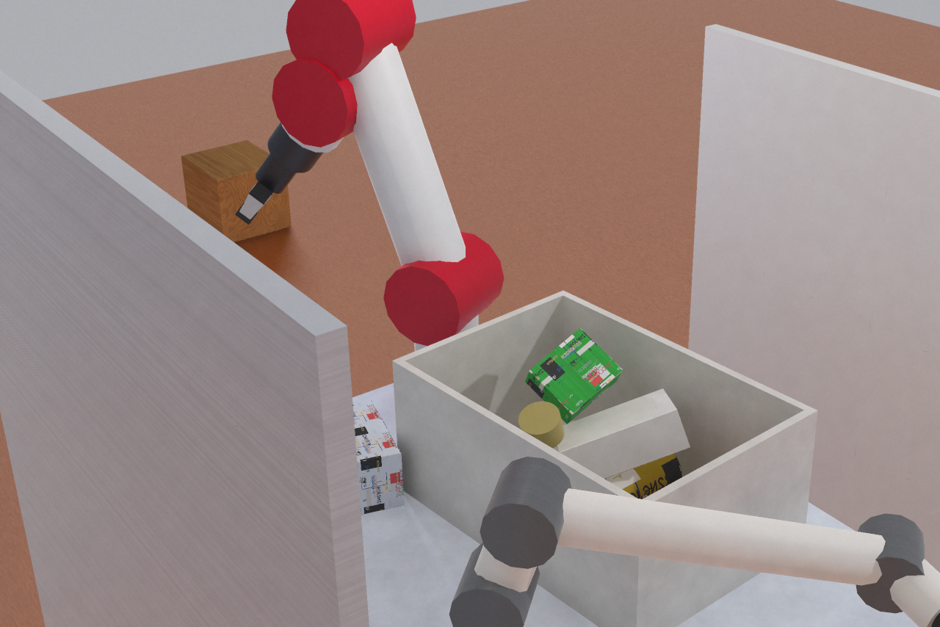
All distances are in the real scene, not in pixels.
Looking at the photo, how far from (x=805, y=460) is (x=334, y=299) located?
2.714 metres

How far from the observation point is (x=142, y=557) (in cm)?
119.8

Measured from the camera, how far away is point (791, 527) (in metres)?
1.191

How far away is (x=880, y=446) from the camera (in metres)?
1.883

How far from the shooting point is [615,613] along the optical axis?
4.458 ft

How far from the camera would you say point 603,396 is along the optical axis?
65.82 inches

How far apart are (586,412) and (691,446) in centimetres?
17.3

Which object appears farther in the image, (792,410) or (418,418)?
(418,418)

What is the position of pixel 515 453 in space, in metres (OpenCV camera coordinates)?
(0.046, 0.142, 1.407)

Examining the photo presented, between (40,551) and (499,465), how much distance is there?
0.544 m

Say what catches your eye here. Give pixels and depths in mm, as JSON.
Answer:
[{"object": "cylinder", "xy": [543, 423], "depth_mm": 1486}]

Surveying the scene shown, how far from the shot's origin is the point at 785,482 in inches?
56.24

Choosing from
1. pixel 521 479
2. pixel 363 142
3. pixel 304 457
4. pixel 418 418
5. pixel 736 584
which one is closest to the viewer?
pixel 304 457

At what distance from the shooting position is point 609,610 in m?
1.365

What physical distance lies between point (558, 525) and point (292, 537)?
0.269 meters

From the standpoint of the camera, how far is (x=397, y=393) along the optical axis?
5.088ft

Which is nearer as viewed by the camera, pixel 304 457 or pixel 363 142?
pixel 304 457

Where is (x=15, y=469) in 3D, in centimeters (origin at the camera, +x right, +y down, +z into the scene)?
(-51.2, 17.6, 155.9)
